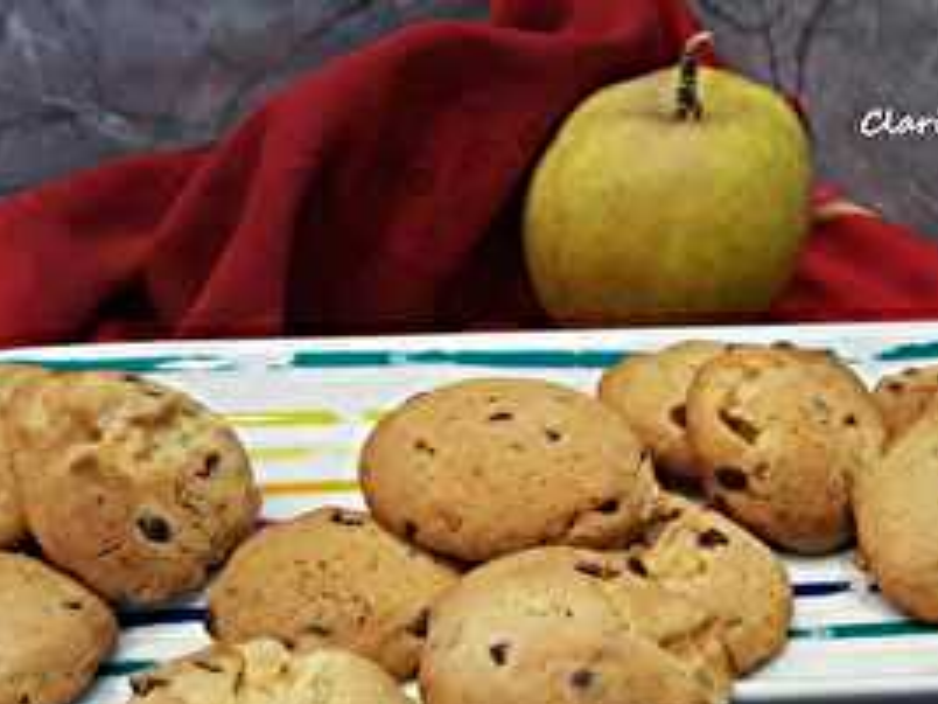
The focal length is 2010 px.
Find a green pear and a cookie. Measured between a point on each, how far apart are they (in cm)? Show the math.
Green pear: at (670, 201), depth ≈ 57.3 cm
Cookie: at (572, 660), depth ≈ 37.0 cm
Offset in the image plane ≈ 11.6 cm
Depth offset = 57.3 − 37.0 = 20.3 cm
Total distance = √(offset in the image plane² + depth offset²) = √(11.6² + 20.3²) = 23.4 cm
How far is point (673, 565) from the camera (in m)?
0.412
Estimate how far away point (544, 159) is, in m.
0.617
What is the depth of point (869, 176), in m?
0.702
